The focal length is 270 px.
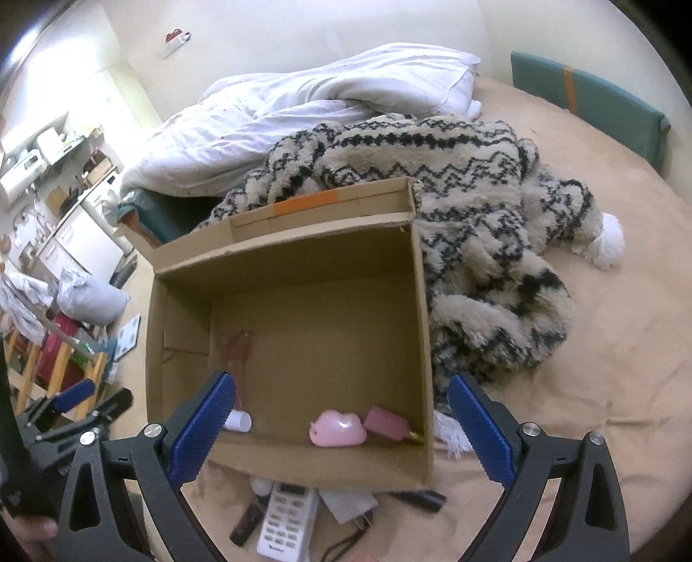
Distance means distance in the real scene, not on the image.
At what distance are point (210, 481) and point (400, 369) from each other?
0.267 m

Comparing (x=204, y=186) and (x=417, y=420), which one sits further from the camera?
(x=204, y=186)

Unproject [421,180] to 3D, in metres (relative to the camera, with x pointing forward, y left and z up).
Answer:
(0.340, -0.110, 0.170)

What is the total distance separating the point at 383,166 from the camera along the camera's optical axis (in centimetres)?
35.8

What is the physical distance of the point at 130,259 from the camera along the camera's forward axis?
1.933 metres

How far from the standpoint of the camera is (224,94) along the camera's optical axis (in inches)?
31.52

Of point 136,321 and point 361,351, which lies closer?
point 361,351

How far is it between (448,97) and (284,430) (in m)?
0.798

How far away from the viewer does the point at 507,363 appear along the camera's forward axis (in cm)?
18.7

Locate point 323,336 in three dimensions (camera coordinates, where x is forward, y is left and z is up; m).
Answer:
(0.281, 0.022, -0.038)

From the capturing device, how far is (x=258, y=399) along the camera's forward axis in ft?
0.931

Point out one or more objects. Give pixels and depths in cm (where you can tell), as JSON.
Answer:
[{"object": "tan sheet", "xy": [604, 345]}, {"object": "patterned fleece blanket", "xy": [475, 243], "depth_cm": 23.9}]

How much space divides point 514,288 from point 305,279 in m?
0.211

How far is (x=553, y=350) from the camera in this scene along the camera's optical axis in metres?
0.170

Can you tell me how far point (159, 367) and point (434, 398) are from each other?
0.964 ft

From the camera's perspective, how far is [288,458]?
0.664 feet

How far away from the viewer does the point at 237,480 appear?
23.7cm
